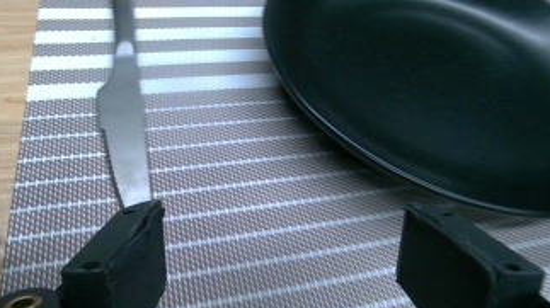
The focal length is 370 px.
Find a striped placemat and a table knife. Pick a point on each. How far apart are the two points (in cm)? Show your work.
Striped placemat: pixel (244, 256), depth ≈ 14.8 cm
Table knife: pixel (123, 128), depth ≈ 17.4 cm
Gap in the image plane ≈ 8.0 cm
Depth gap = 17.4 − 14.8 = 2.6 cm
Straight-line distance = √(gap in the image plane² + depth gap²) = √(8.0² + 2.6²) = 8.4 cm
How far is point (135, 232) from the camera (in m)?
0.08
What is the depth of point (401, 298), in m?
0.15
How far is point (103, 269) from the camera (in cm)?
6.6
